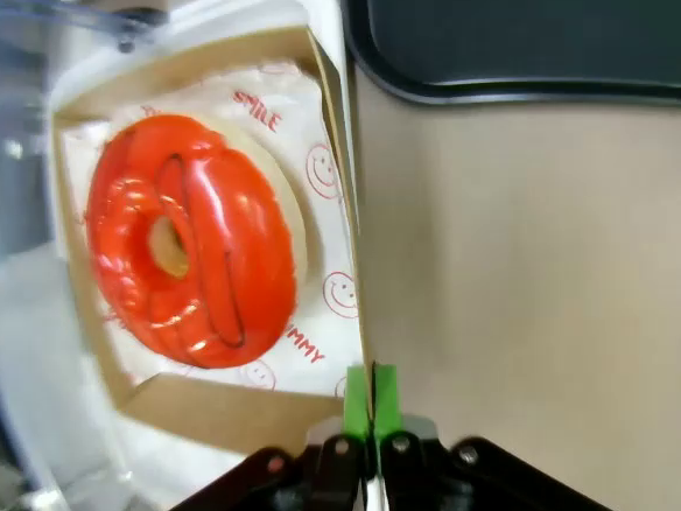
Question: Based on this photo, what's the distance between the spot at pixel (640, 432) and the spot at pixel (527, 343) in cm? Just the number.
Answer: 11.7

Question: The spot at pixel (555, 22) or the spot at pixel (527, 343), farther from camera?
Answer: spot at pixel (527, 343)

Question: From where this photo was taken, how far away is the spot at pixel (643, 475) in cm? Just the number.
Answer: 22.7

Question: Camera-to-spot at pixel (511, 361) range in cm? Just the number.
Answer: 25.1

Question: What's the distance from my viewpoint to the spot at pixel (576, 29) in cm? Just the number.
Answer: 20.0

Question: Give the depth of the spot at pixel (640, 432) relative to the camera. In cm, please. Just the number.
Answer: 22.5

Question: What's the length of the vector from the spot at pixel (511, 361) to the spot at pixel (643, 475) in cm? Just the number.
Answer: 15.4

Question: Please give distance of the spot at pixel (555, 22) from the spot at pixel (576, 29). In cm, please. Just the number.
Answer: 1.4

